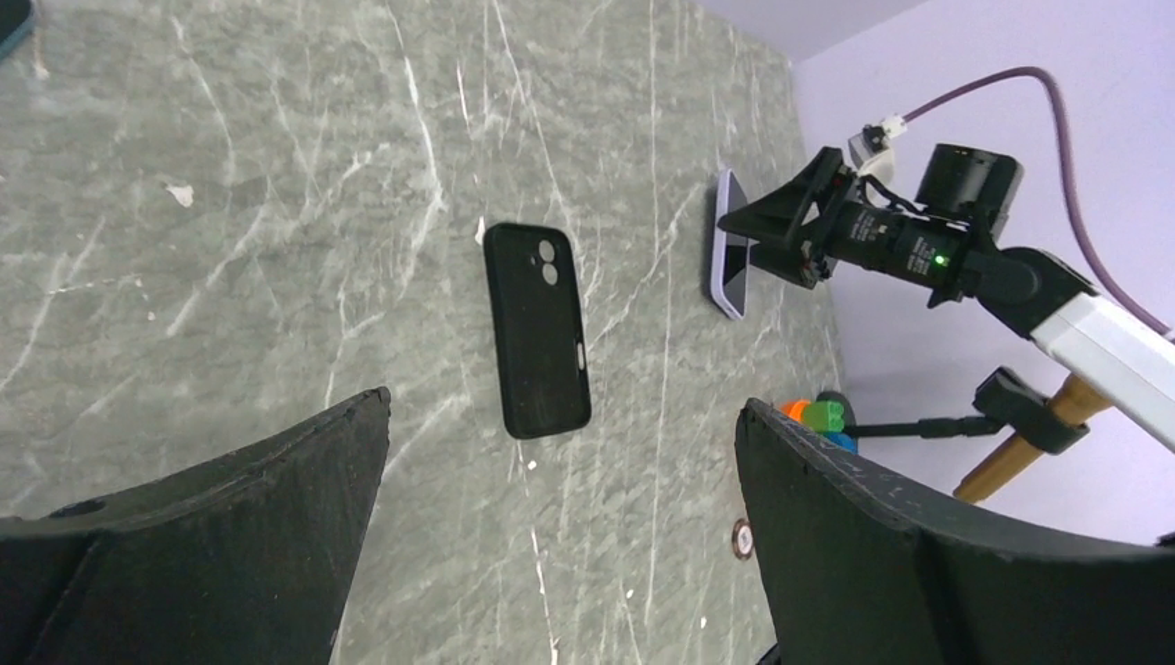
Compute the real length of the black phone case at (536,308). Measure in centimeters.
15.3 cm end to end.
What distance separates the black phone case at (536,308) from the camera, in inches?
Maybe 17.2 in.
